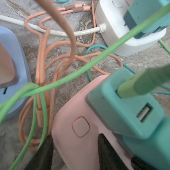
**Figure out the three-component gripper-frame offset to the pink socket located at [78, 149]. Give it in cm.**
Right by 0.4 cm, then down by 0.2 cm, then back by 0.6 cm.

